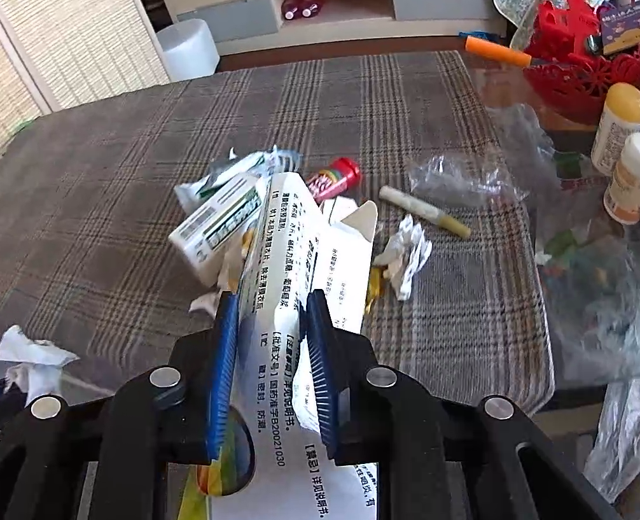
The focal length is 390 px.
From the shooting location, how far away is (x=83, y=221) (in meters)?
0.460

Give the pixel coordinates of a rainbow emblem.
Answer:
(233,461)

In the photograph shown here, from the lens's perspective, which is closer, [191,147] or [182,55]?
[191,147]

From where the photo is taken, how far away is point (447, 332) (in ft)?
0.986

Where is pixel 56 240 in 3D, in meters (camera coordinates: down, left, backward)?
(-0.016, 0.354, -0.445)

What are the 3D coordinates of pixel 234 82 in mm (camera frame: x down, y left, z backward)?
(-301, 142, -607)

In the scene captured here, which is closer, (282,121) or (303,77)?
(282,121)

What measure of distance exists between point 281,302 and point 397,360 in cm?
20.4

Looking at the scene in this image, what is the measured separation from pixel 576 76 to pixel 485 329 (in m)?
0.302

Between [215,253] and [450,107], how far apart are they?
356mm

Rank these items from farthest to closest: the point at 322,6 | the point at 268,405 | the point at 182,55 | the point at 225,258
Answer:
the point at 322,6 > the point at 182,55 > the point at 225,258 > the point at 268,405

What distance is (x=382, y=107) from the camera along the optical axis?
0.492m

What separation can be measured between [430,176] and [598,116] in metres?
0.234

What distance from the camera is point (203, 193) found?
1.139 feet

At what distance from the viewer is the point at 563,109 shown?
1.306 ft

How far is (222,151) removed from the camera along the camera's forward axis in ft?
1.613

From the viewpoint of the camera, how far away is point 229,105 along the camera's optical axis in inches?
22.14

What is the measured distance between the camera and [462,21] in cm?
131.5
